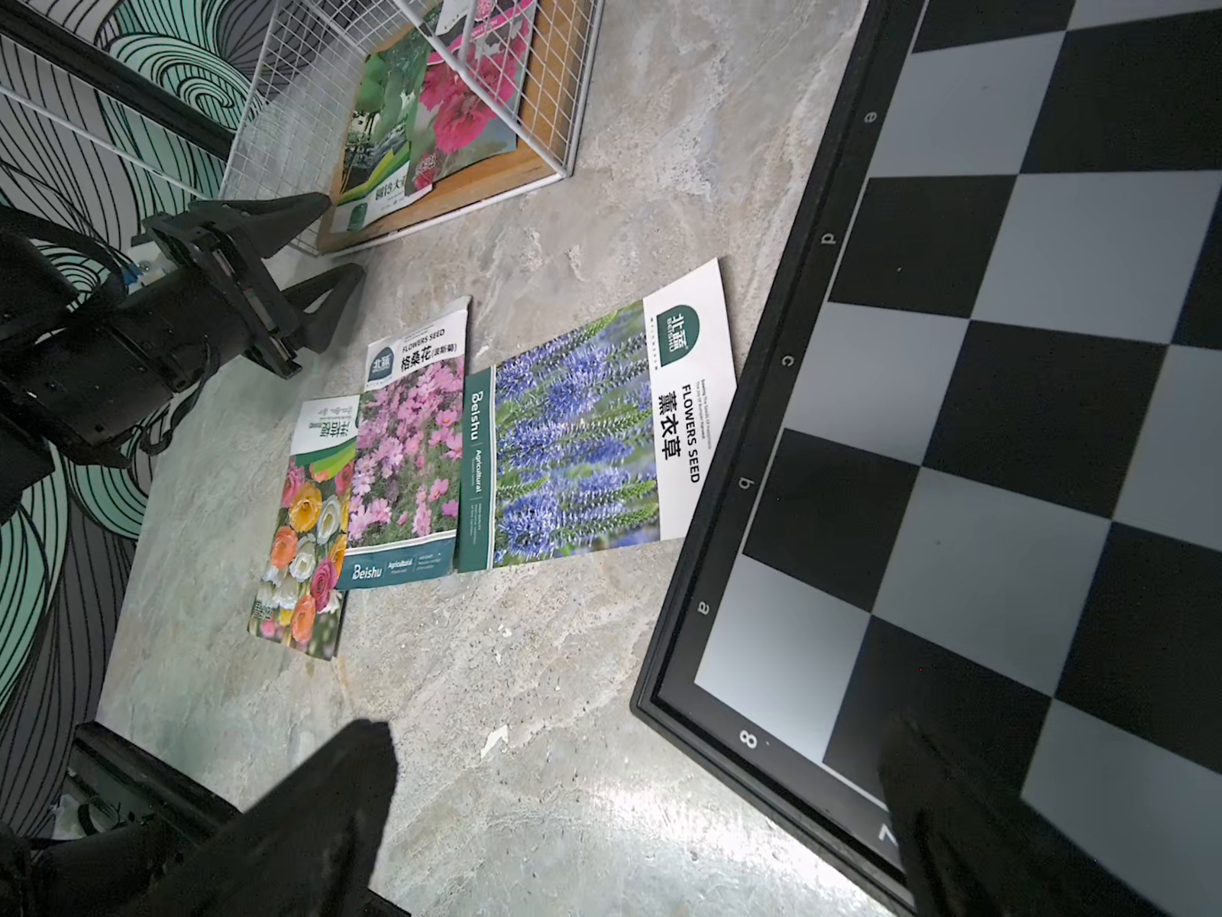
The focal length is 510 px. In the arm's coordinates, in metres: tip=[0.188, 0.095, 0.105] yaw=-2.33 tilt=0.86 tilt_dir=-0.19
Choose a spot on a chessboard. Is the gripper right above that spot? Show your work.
Chessboard: at (1019, 529)
Going straight down, the gripper lands at: (751, 686)
Error right in the image ≈ 0.068 m
Error up in the image ≈ 0.039 m
Image right, in the arm's axes = (cos(yaw), sin(yaw)) = (cos(-2.33), sin(-2.33)) = (-0.688, -0.725)
Image up, in the arm's axes = (-sin(yaw), cos(yaw)) = (0.725, -0.688)
Move = error right × image right + error up × image up = 0.068 × (-0.688, -0.725) + 0.039 × (0.725, -0.688) = (-0.019, -0.076) m
New position = tip + move = (0.188, 0.095) + (-0.019, -0.076) = (0.169, 0.019) m
Distance to move = √((-0.019)² + (-0.076)²) = 0.078 m
Lined up (within 0.02 m)? 0.078 ≥ 0.02, so no
